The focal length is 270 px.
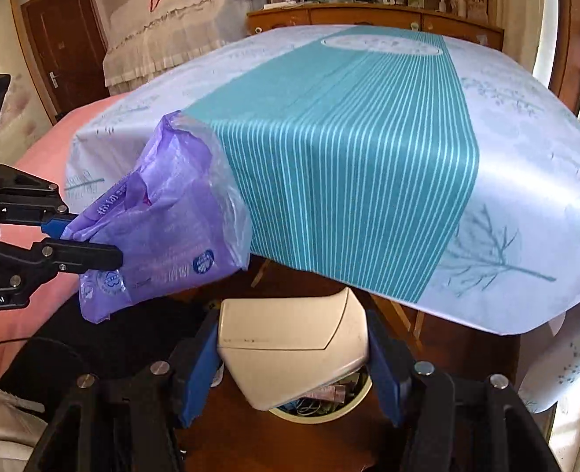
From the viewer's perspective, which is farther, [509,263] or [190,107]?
[190,107]

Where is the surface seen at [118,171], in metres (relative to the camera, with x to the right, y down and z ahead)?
(-0.227, -0.086, 0.299)

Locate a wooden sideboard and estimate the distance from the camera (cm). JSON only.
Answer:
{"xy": [367, 16], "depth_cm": 83.8}

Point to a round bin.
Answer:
(323, 407)

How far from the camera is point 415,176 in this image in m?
0.147

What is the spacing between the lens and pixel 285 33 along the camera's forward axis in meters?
0.534

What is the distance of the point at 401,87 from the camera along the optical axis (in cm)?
19.8

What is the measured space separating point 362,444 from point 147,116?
77.3 centimetres

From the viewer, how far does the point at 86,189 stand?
345mm

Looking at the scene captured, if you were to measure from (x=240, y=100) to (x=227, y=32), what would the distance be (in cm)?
136.9

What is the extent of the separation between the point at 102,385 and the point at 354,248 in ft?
0.639

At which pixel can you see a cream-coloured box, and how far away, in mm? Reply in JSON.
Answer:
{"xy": [288, 347], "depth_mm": 99}

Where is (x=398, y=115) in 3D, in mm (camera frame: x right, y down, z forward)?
(73, -82, 160)

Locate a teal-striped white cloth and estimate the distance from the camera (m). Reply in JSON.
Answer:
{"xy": [345, 139], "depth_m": 0.155}

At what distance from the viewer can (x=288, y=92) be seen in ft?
0.681

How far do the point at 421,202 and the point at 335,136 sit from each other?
68 millimetres

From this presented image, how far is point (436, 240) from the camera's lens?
0.170m

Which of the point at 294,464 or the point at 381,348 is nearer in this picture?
the point at 381,348

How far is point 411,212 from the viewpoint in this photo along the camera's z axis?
165 millimetres

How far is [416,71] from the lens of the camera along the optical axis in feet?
0.770

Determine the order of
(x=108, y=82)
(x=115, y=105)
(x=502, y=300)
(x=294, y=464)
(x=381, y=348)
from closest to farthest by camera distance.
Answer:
1. (x=381, y=348)
2. (x=502, y=300)
3. (x=115, y=105)
4. (x=294, y=464)
5. (x=108, y=82)
